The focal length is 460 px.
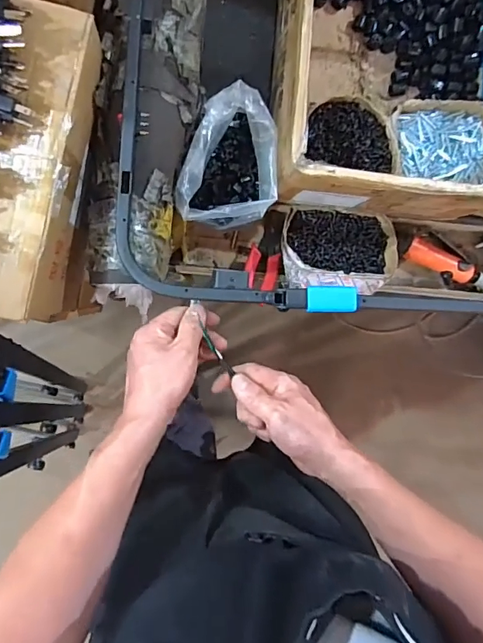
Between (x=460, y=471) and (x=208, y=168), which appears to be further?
(x=460, y=471)

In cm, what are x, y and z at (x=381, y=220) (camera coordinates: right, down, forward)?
(22.4, -17.1, 75.2)

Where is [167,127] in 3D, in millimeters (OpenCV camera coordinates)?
(-94, -249, 543)

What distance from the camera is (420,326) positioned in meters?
1.507

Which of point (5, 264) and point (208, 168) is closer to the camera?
point (5, 264)

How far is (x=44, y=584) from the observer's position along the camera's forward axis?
390 mm

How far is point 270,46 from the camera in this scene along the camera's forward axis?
722mm

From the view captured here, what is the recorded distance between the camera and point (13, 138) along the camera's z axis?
0.437m

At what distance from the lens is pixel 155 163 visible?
0.541 meters

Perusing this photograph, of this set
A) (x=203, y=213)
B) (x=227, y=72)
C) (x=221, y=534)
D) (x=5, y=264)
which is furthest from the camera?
(x=227, y=72)

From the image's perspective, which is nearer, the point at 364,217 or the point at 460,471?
the point at 364,217

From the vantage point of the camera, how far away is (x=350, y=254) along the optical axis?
74.3 cm

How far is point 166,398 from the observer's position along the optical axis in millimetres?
473

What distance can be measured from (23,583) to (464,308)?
623 mm

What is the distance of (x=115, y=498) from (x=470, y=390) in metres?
1.459

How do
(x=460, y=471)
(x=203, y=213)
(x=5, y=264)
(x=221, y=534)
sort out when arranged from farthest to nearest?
(x=460, y=471) → (x=203, y=213) → (x=221, y=534) → (x=5, y=264)

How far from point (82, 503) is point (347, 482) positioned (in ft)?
0.843

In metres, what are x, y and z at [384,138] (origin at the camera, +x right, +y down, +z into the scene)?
(0.217, -0.285, 0.690)

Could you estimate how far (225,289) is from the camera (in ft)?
1.710

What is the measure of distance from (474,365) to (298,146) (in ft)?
4.108

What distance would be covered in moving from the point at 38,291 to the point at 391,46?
69.4 cm

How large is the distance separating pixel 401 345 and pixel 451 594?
1142mm

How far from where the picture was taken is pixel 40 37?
16.79 inches
